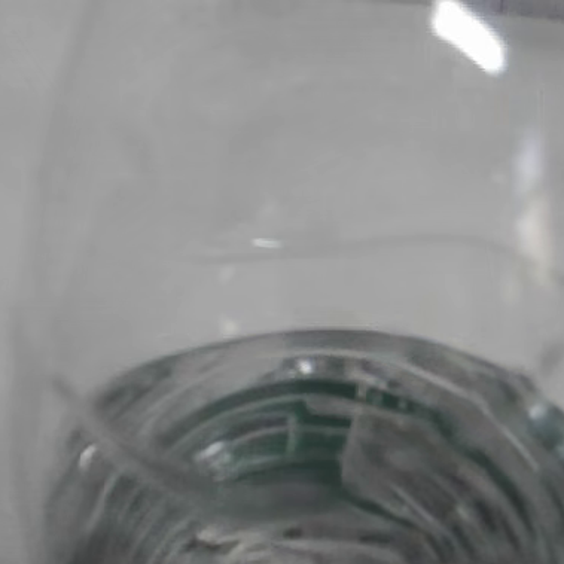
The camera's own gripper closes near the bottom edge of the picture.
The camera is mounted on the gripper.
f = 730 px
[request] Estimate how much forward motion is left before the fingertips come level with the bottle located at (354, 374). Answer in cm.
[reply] 9.2 cm
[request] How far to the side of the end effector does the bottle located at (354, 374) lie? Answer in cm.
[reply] right by 1.4 cm
